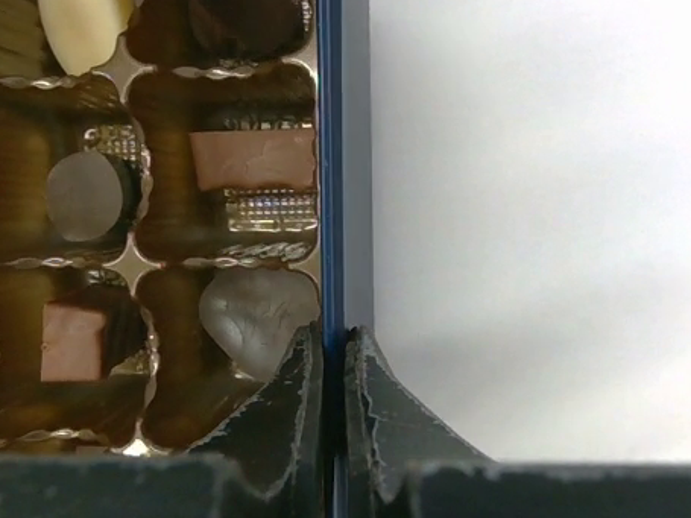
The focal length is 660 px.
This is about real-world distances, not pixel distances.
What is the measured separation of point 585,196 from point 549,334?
53 mm

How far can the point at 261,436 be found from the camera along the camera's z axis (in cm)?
8.4

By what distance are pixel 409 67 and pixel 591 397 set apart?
142 mm

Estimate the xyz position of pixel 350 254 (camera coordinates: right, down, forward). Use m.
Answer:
(0.001, -0.001, 0.143)

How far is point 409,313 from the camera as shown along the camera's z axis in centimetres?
24.1

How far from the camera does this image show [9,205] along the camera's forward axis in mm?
170

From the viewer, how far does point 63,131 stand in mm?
183

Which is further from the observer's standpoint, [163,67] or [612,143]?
[612,143]

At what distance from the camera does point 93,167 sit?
0.565 feet

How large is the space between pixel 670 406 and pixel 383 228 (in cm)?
13.4

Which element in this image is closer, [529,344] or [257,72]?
[257,72]

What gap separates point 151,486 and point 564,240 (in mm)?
232

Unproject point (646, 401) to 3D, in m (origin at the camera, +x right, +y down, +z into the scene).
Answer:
(0.117, 0.056, 0.254)

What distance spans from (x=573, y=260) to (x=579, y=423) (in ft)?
0.21

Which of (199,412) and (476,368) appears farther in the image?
(476,368)

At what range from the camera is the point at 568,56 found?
239 mm

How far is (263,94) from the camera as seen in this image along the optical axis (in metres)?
0.17

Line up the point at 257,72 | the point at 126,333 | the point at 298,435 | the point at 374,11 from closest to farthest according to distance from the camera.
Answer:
1. the point at 298,435
2. the point at 257,72
3. the point at 126,333
4. the point at 374,11

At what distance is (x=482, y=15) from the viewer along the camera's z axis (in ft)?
0.77

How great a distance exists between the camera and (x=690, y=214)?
0.25m

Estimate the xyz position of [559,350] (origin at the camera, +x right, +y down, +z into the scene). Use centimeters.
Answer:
(8.1, 3.5, 24.8)

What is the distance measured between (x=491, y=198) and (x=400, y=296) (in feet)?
0.16

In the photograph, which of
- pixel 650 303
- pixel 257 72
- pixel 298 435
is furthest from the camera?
pixel 650 303
